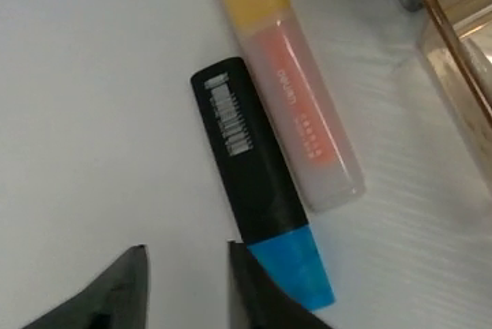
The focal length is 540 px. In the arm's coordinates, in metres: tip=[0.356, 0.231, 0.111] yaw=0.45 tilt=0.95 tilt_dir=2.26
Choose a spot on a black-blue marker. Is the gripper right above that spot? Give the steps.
Black-blue marker: pixel (260, 190)
Spot straight below the gripper: (253, 239)
Offset right in the image ~ 0.007 m
Offset up in the image ~ 0.020 m
Image right, in the arm's axes = (cos(yaw), sin(yaw)) = (cos(0.45), sin(0.45)) = (0.900, 0.435)
Image up, in the arm's axes = (-sin(yaw), cos(yaw)) = (-0.435, 0.900)
Move = offset right * image right + offset up * image up = 0.007 * (0.900, 0.435) + 0.020 * (-0.435, 0.900) = (-0.002, 0.021) m
New position = tip + move = (0.356, 0.231) + (-0.002, 0.021) = (0.354, 0.252) m
Length of the move = sqrt((-0.002)**2 + 0.021**2) = 0.021 m
Lined up (within 0.02 m)? 0.021 >= 0.02, so no
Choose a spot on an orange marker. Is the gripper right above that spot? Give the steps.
Orange marker: pixel (292, 74)
Spot straight below the gripper: (253, 239)
Offset right in the image ~ 0.021 m
Offset up in the image ~ 0.063 m
Image right, in the arm's axes = (cos(yaw), sin(yaw)) = (cos(0.45), sin(0.45)) = (0.900, 0.435)
Image up, in the arm's axes = (-sin(yaw), cos(yaw)) = (-0.435, 0.900)
Move = offset right * image right + offset up * image up = 0.021 * (0.900, 0.435) + 0.063 * (-0.435, 0.900) = (-0.009, 0.066) m
New position = tip + move = (0.356, 0.231) + (-0.009, 0.066) = (0.347, 0.297) m
Length of the move = sqrt((-0.009)**2 + 0.066**2) = 0.067 m
Lined up (within 0.02 m)? 0.067 >= 0.02, so no
